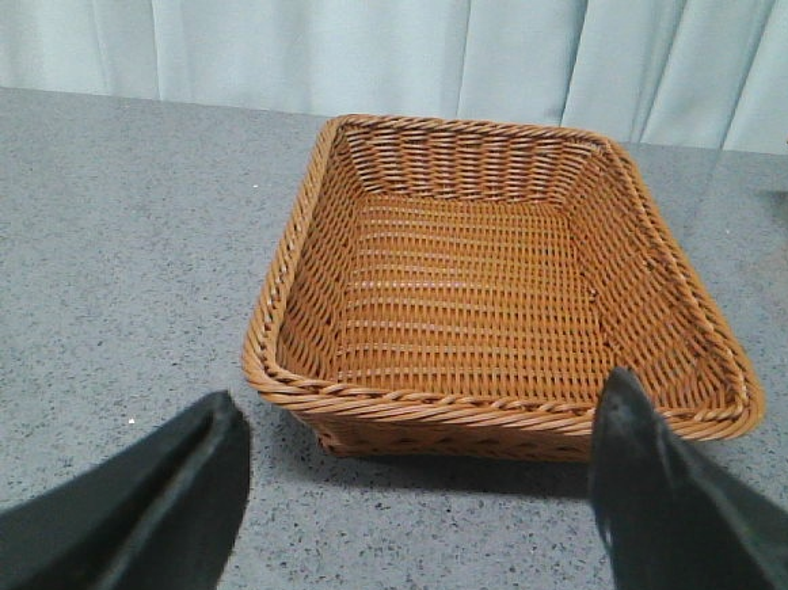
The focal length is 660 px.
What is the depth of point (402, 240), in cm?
50.9
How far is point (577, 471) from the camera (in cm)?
35.0
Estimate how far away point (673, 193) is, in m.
0.659
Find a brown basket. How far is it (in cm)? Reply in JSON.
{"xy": [468, 270], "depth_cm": 48.1}
